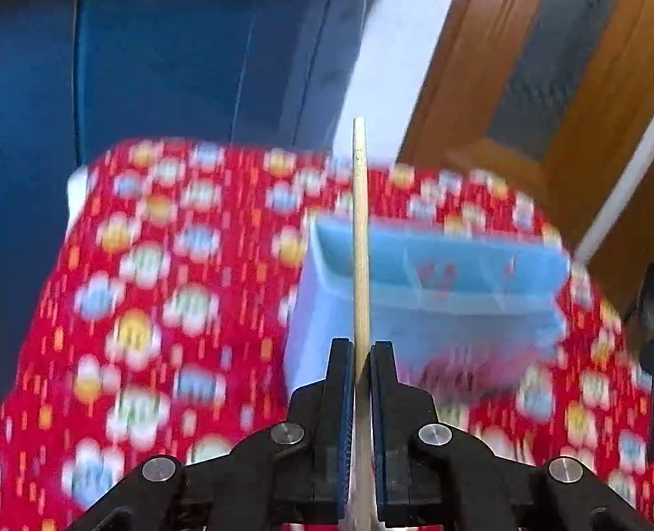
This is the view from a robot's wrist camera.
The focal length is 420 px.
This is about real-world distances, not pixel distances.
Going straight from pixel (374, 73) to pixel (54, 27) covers 52 inches.
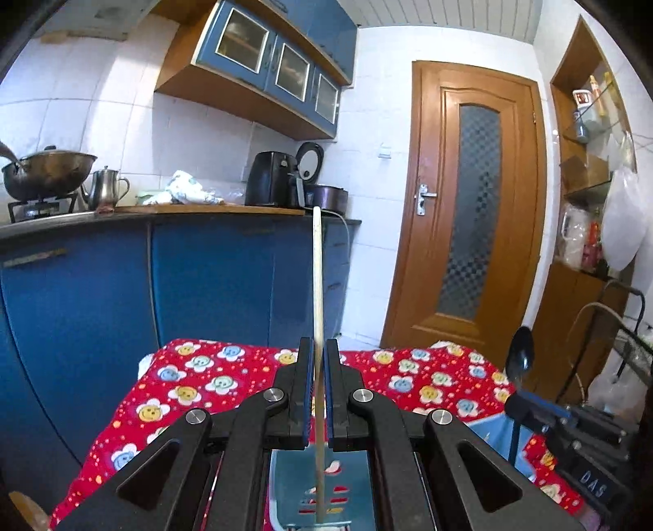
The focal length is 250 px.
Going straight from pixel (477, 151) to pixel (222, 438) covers 62 inches.
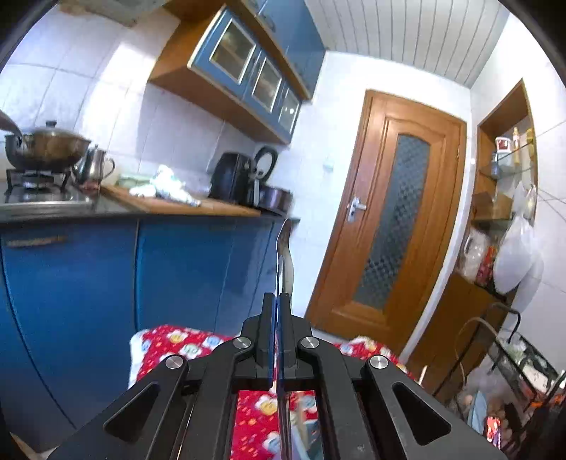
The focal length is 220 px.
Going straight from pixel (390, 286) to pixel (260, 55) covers 66 inches.
